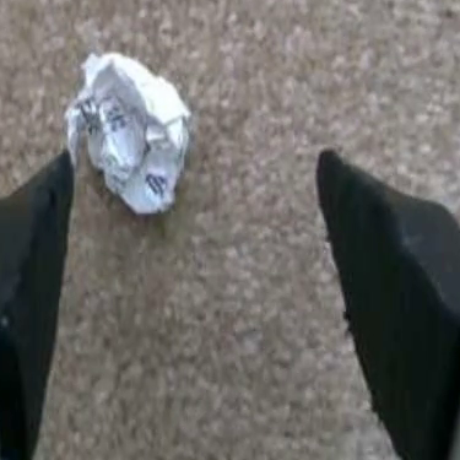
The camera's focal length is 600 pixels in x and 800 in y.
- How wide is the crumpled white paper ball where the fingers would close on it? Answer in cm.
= 3.2
